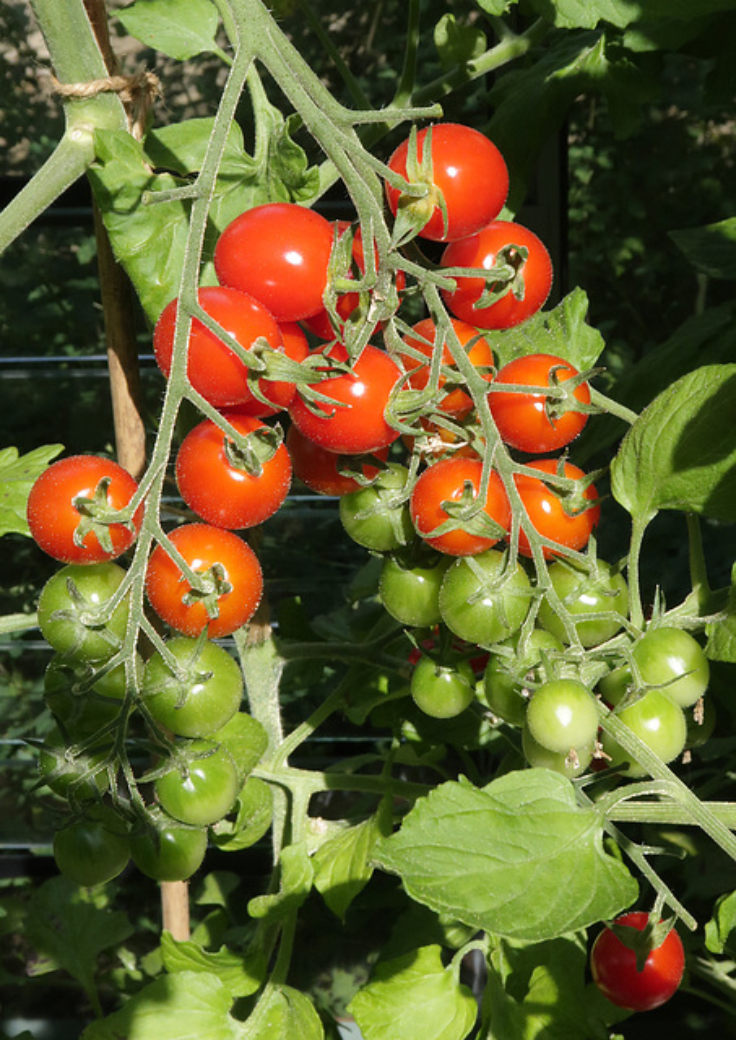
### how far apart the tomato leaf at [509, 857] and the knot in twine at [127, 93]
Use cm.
They're about 22.5 centimetres apart.

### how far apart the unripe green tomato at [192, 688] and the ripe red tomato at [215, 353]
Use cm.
They're about 8.7 centimetres apart.

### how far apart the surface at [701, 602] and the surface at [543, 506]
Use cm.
They're about 6.1 centimetres apart.

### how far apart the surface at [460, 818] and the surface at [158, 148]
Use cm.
They're about 20.7 centimetres apart.

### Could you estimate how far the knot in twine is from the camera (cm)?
That's 44.3 centimetres.

